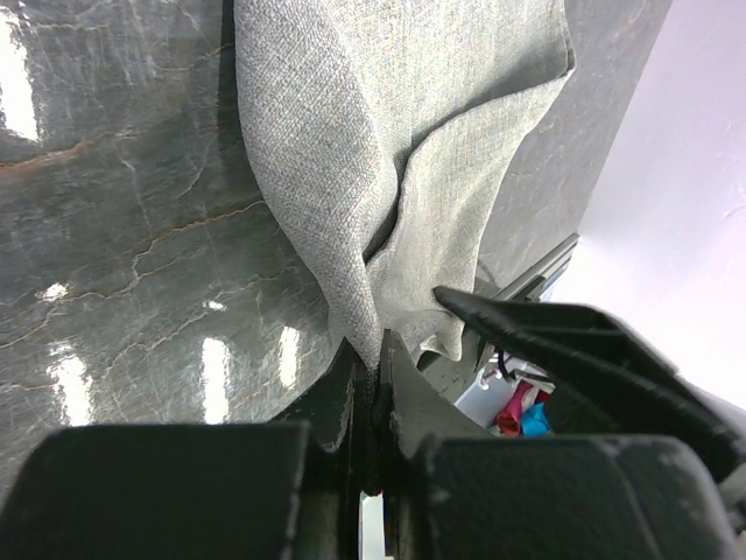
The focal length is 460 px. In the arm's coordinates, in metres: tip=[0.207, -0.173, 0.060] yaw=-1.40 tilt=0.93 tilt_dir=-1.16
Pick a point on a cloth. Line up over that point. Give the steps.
Cloth: pixel (387, 111)
Spot straight below the gripper: (259, 274)
Gap right in the picture ≈ 0.071 m
Gap up in the picture ≈ 0.043 m
Picture right, in the arm's axes = (cos(yaw), sin(yaw)) = (cos(-1.40), sin(-1.40)) = (0.170, -0.985)
Picture up, in the arm's axes = (-sin(yaw), cos(yaw)) = (0.985, 0.170)
Move = gap right × picture right + gap up × picture up = 0.071 × (0.170, -0.985) + 0.043 × (0.985, 0.170) = (0.054, -0.063) m
New position = tip + move = (0.207, -0.173) + (0.054, -0.063) = (0.261, -0.236) m
Length of the move = √(0.054² + (-0.063)²) = 0.083 m
Already lined up (within 0.02 m)? 0.083 ≥ 0.02, so no
